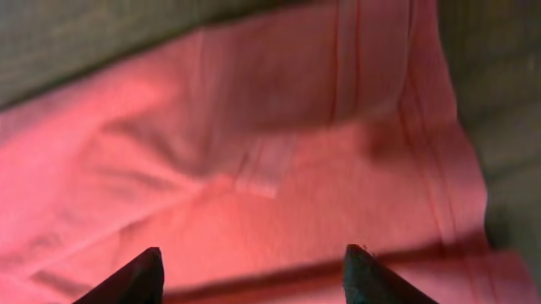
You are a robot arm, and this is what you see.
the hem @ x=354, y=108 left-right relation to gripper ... right
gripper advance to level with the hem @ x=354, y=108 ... 1.7in
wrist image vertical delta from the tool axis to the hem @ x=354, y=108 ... 1.6in up
